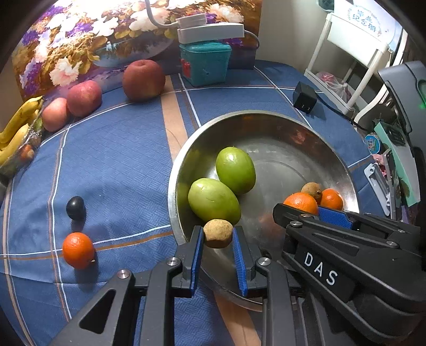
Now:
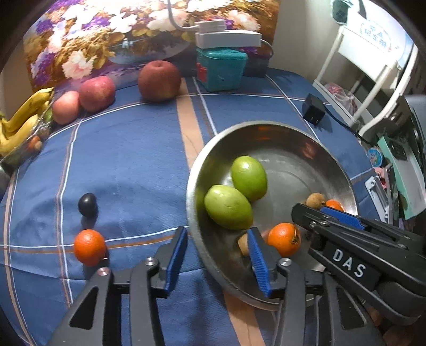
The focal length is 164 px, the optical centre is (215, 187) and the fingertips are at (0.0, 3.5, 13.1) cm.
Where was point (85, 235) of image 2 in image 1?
[73, 237]
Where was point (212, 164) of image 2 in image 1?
[195, 157]
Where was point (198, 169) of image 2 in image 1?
[179, 164]
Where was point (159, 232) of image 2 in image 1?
[144, 232]
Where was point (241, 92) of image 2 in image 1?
[228, 85]
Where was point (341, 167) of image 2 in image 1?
[337, 155]
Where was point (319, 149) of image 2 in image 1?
[312, 137]
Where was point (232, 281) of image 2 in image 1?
[219, 281]
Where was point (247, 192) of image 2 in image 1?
[233, 184]
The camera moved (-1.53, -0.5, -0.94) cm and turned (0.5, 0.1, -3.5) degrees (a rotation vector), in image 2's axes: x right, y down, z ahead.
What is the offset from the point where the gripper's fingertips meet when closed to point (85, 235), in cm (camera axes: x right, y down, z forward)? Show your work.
In image 1: (73, 237)
Lens distortion: too large to triangulate
Depth ≈ 11.5 cm
Right of the camera ≈ -12.4 cm
Down from the camera ≈ 4.6 cm
Offset = (right, down, depth) - fingertips = (-12.4, 4.6, 11.5) - (0.0, 3.5, 13.1) = (-12.4, 1.1, -1.6) cm
Between the fingers? no
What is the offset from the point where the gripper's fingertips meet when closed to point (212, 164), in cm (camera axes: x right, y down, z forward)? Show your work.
In image 1: (195, 157)
Lens distortion: small
Without the rotation = (195, 157) rotated by (-0.5, -0.1, 3.5) degrees = (197, 157)
Shift in x = 197 - 212 = -15 px
Pixels from centre = 197 - 215 = -18 px
Depth = (focal length · move right - pixels from centre · move ahead) / shift = (164 · (-1.53) - (-18) · (-0.94)) / (-15) = (-250.92 - 16.92) / (-15) = -267.84 / (-15) = 17.9 cm
Right of the camera = (x - centre x) · depth / focal length = (212 - 215) · 17.9 / 164 = -0.3 cm
Down from the camera = (y - centre y) · depth / focal length = (164 - 187) · 17.9 / 164 = -2.5 cm
Offset = (right, down, depth) - fingertips = (-0.3, -2.5, 17.9) - (0.0, 3.5, 13.1) = (-0.3, -6.0, 4.8) cm
Between the fingers? no
